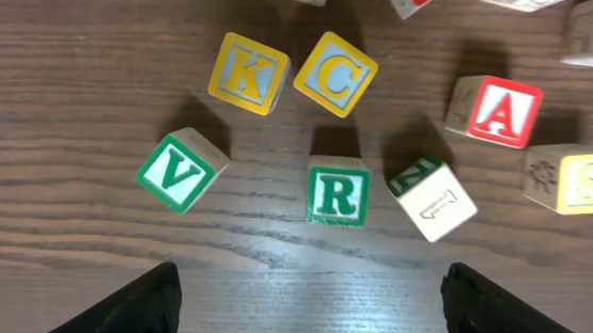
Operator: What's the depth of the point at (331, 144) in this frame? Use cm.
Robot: Maybe 19.5 cm.
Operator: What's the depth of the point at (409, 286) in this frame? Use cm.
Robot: Maybe 21.2 cm.
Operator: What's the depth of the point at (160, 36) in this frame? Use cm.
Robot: Maybe 18.7 cm.
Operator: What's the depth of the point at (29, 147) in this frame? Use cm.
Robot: Maybe 20.3 cm.
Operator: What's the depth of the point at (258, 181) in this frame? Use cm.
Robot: Maybe 20.2 cm.
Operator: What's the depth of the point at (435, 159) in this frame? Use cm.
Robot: Maybe 17.9 cm.
